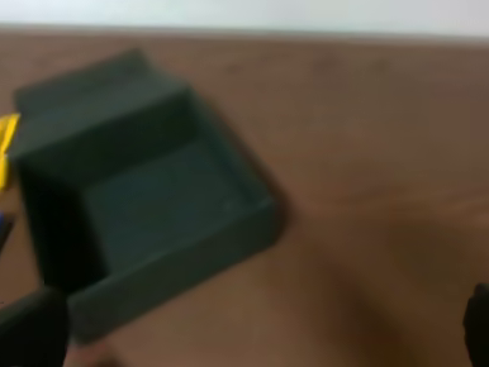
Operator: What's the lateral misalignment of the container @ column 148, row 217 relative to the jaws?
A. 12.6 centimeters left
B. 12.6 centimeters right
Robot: A. 12.6 centimeters left
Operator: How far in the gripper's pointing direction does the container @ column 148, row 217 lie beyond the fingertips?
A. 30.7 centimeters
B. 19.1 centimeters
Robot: A. 30.7 centimeters
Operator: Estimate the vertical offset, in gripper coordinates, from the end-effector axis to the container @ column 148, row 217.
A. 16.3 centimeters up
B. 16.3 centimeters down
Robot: B. 16.3 centimeters down
